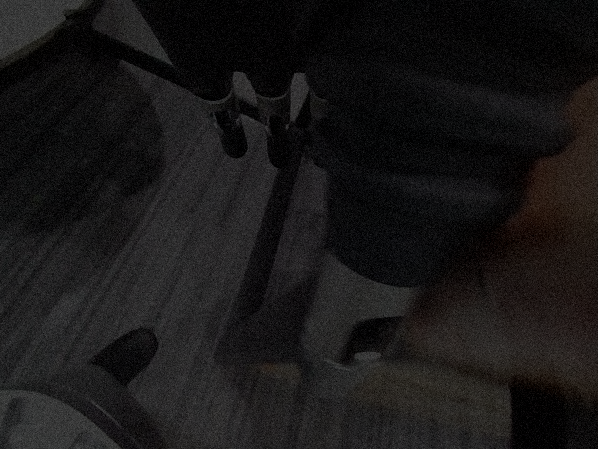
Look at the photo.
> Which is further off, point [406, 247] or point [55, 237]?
Point [55, 237]
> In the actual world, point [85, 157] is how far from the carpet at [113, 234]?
19.1 cm
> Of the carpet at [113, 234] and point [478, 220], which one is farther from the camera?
The carpet at [113, 234]
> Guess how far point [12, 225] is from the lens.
51.0 cm
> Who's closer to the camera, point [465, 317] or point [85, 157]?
Point [465, 317]
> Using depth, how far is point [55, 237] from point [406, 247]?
67.2 cm
